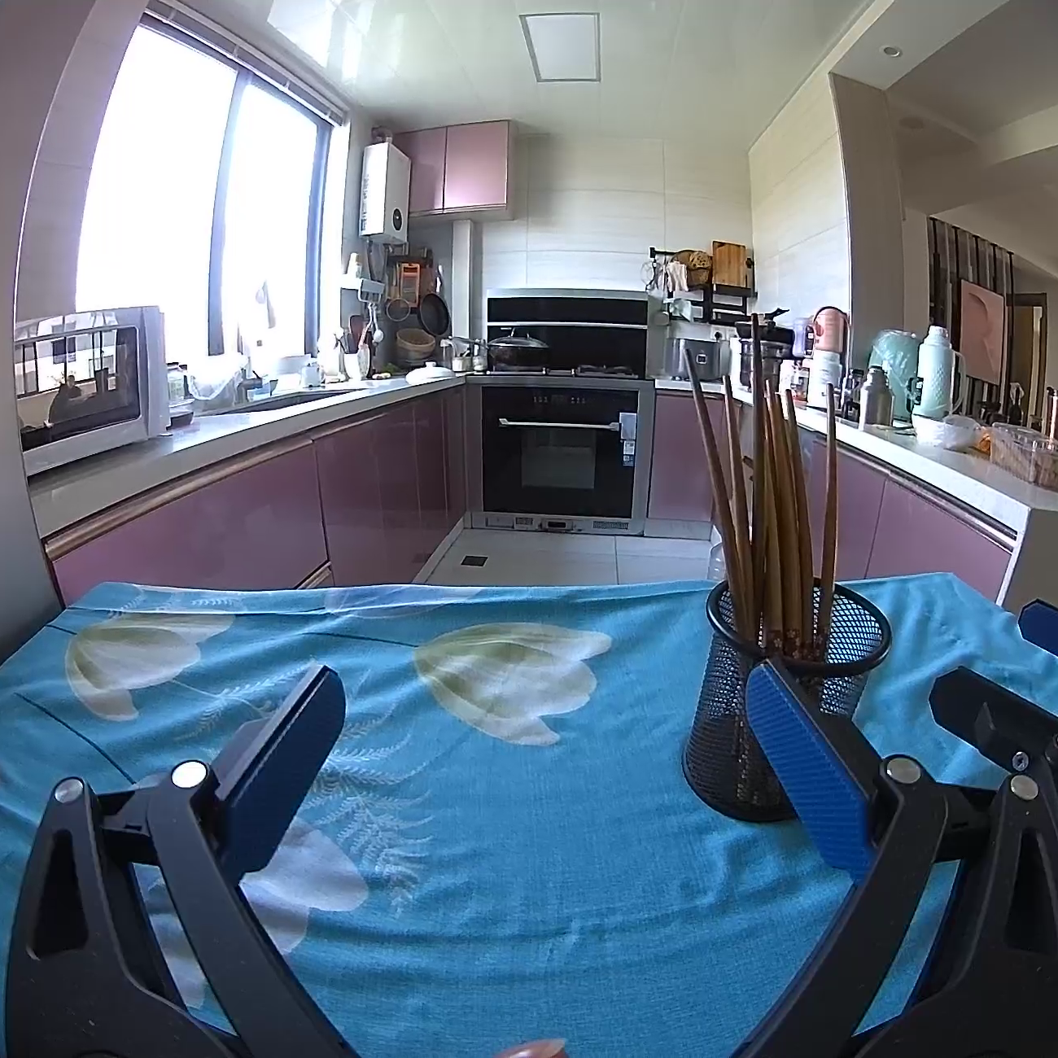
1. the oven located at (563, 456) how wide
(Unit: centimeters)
88.1
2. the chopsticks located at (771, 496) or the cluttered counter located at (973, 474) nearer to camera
chopsticks
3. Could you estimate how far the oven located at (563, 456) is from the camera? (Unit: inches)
95.0
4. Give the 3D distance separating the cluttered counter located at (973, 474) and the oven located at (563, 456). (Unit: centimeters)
193.3
